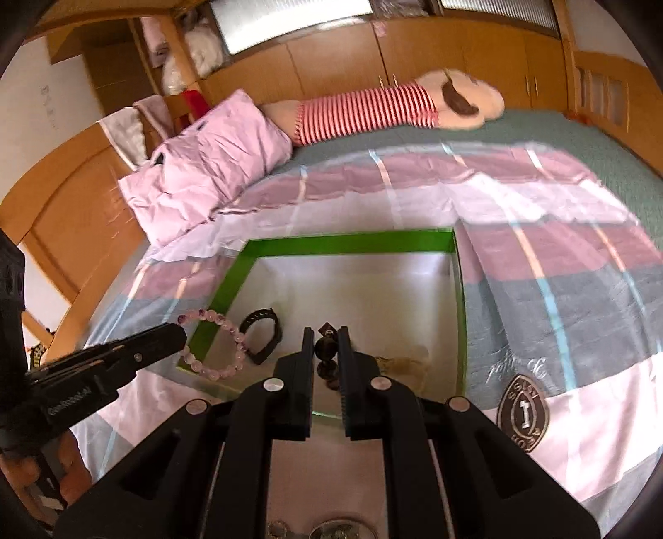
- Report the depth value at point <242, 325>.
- It's 306 millimetres away.
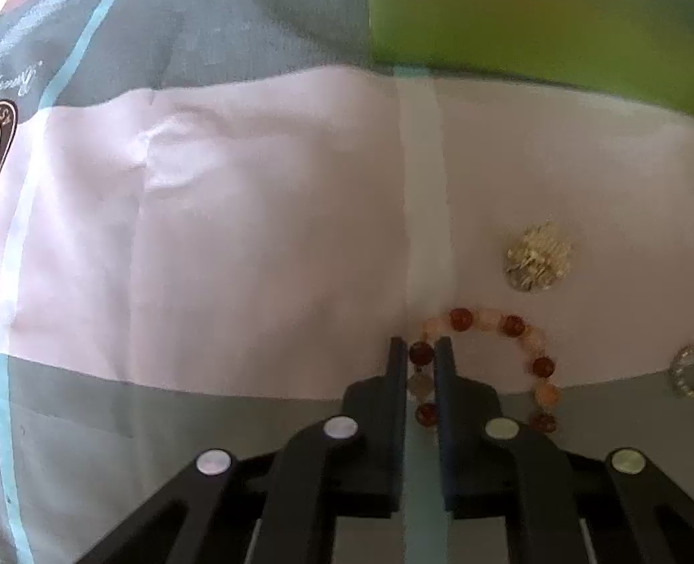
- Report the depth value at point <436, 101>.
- It's 149 millimetres away.
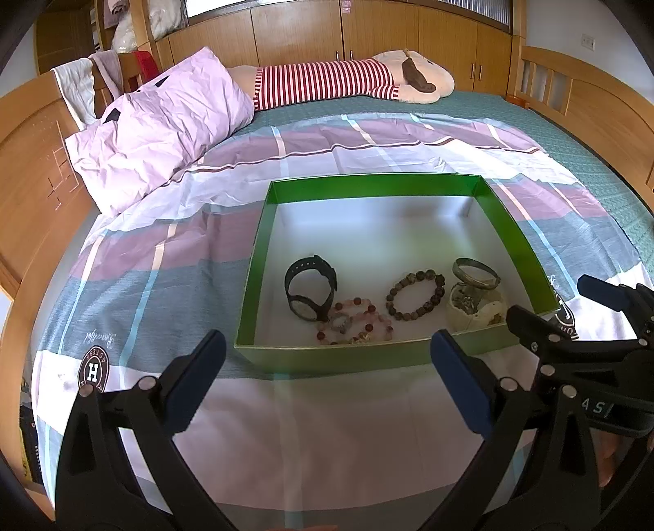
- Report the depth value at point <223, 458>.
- It's 154 millimetres away.
